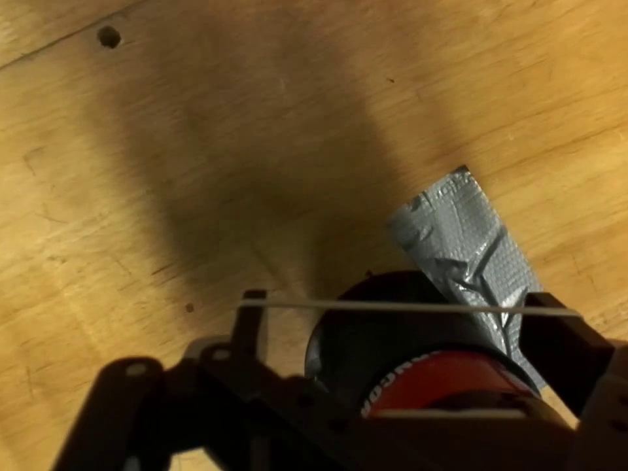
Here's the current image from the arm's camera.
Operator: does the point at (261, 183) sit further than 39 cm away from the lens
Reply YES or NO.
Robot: NO.
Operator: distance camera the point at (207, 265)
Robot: Approx. 24 cm.
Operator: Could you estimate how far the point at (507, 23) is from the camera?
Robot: Approx. 23 cm.
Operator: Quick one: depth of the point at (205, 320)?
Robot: Approx. 24 cm.
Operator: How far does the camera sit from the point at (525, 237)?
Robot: Approx. 25 cm.
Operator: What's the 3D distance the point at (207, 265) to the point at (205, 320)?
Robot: Approx. 3 cm.
